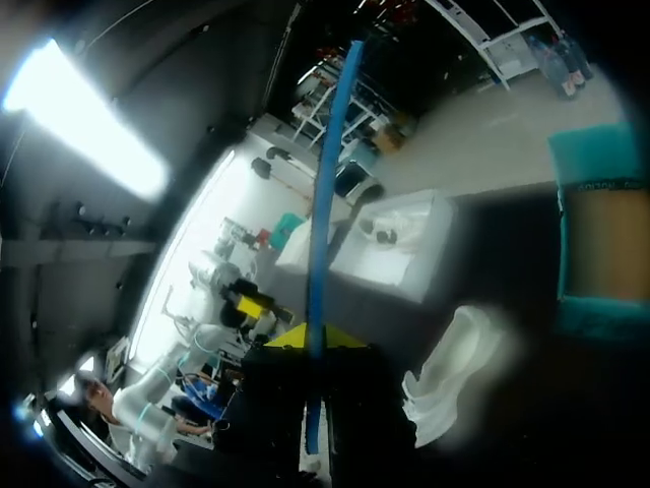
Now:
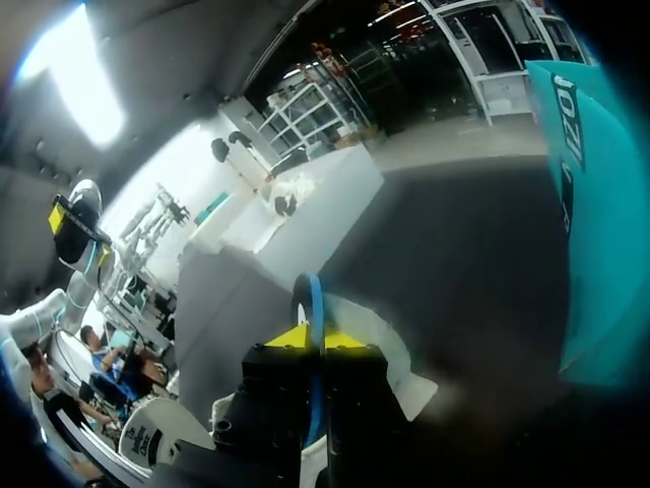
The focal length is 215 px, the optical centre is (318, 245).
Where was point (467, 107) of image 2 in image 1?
[480, 72]
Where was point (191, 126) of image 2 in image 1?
[226, 154]
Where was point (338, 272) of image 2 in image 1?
[444, 283]
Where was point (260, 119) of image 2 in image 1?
[291, 130]
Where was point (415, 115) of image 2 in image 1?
[436, 90]
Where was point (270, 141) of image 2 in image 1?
[307, 148]
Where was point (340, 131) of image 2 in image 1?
[373, 125]
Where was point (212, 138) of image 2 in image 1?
[251, 159]
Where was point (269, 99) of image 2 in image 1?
[294, 110]
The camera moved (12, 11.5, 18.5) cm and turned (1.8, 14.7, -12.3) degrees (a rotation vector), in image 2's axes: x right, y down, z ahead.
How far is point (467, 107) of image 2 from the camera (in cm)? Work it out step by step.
Match in image 1: (480, 72)
Lens distortion: too large to triangulate
Depth ≈ 211.2 cm
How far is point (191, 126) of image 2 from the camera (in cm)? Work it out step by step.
Match in image 1: (226, 154)
Lens distortion: too large to triangulate
Depth ≈ 358.6 cm
